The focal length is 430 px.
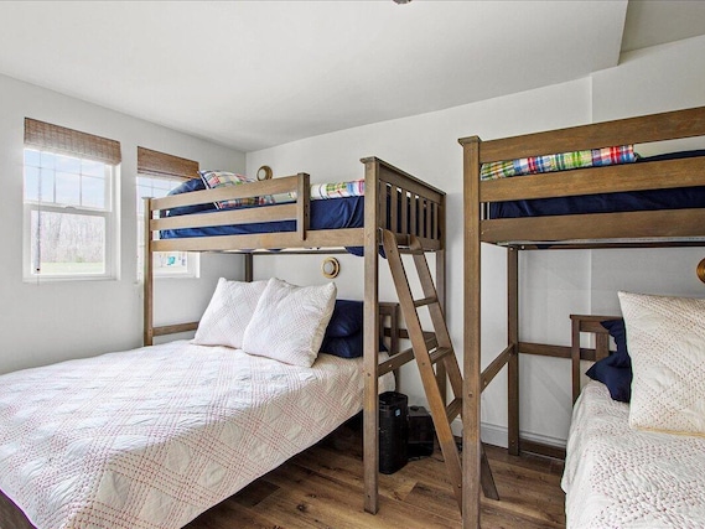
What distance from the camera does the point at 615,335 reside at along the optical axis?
2319mm

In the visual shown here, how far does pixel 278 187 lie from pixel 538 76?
1690 millimetres

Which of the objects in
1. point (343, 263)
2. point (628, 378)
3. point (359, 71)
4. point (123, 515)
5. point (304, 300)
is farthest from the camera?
point (343, 263)

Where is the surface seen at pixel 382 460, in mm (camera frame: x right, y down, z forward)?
(174, 1146, 2540)

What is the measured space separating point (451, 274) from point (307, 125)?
162 cm

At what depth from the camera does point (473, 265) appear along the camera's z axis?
180cm

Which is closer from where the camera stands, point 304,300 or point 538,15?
point 538,15

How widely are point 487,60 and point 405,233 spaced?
3.44 feet

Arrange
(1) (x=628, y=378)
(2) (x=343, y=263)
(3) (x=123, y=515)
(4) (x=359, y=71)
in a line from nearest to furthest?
(3) (x=123, y=515)
(1) (x=628, y=378)
(4) (x=359, y=71)
(2) (x=343, y=263)

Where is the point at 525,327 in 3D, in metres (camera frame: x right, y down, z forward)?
(1.13, 0.41, 2.83)

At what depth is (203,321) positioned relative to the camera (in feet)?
10.8

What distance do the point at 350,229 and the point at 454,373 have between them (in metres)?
1.01

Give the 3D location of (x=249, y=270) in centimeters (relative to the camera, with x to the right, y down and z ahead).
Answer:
(-98, 6, 414)

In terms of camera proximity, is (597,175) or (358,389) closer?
(597,175)

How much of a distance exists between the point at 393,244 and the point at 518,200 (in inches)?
26.4

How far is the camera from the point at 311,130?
11.7ft

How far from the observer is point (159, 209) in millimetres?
3273

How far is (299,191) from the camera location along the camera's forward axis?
2467 mm

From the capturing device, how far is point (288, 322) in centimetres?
288

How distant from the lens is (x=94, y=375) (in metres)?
2.39

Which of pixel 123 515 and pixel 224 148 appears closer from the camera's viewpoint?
pixel 123 515

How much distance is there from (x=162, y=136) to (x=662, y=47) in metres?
3.40

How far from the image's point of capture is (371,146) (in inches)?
134
